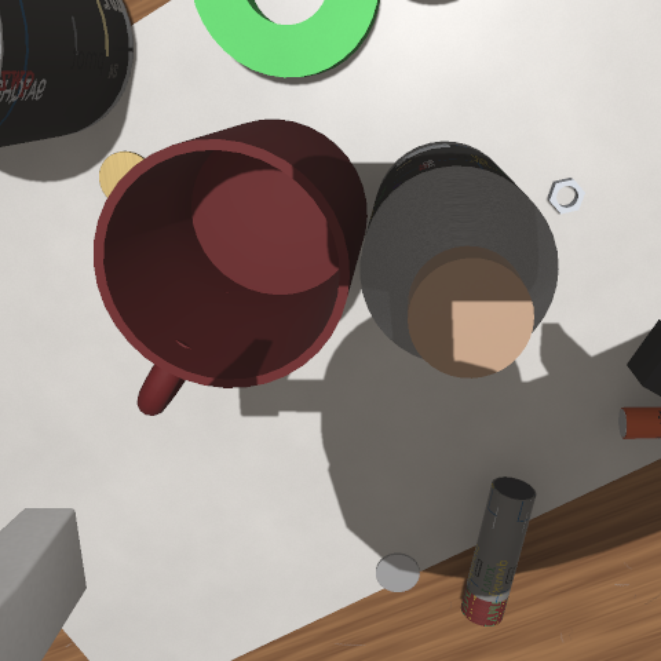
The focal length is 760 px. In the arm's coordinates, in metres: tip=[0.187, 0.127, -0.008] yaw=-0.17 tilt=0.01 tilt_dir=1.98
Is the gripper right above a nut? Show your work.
Nut: pixel (573, 203)
Going straight down, the gripper lands at: (422, 347)
Gap right in the image ≈ 0.065 m
Gap up in the image ≈ 0.012 m
Image right, in the arm's axes = (cos(yaw), sin(yaw)) = (cos(-0.17), sin(-0.17)) = (0.986, -0.169)
Image up, in the arm's axes = (-sin(yaw), cos(yaw)) = (0.169, 0.986)
Move = gap right * image right + gap up * image up = 0.065 * (0.986, -0.169) + 0.012 * (0.169, 0.986) = (0.066, 0.001) m
Target = tip + move = (0.187, 0.127) + (0.066, 0.001) = (0.253, 0.128) m
Distance to move = sqrt(0.066^2 + 0.001^2) = 0.066 m
Lined up (within 0.02 m)? 0.066 >= 0.02, so no
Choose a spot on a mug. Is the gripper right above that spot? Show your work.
Mug: pixel (230, 255)
Going straight down, the gripper lands at: (422, 347)
Gap right in the image ≈ -0.078 m
Gap up in the image ≈ -0.012 m (measured parallel to the ground, though from here the point appears above the landing spot)
Image right, in the arm's axes = (cos(yaw), sin(yaw)) = (cos(-0.17), sin(-0.17)) = (0.986, -0.169)
Image up, in the arm's axes = (-sin(yaw), cos(yaw)) = (0.169, 0.986)
Move = gap right * image right + gap up * image up = -0.078 * (0.986, -0.169) + (-0.012) * (0.169, 0.986) = (-0.079, 0.001) m
Target = tip + move = (0.187, 0.127) + (-0.079, 0.001) = (0.108, 0.128) m
Distance to move = sqrt((-0.079)^2 + 0.001^2) = 0.079 m
Lined up (within 0.02 m)? 0.079 >= 0.02, so no
